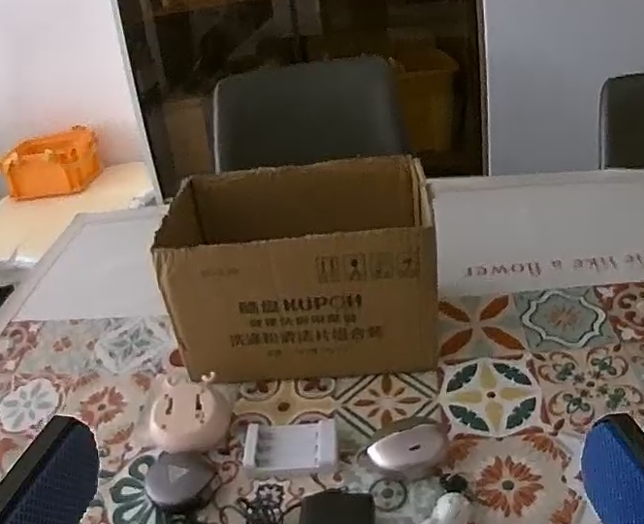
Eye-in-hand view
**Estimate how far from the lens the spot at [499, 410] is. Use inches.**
19.0 in

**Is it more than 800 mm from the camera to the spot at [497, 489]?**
no

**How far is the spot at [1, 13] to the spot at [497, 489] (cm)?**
196.8 cm

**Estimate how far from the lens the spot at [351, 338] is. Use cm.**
51.1 cm

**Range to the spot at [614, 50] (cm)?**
114.1 cm

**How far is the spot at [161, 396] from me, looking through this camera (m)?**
0.501 m

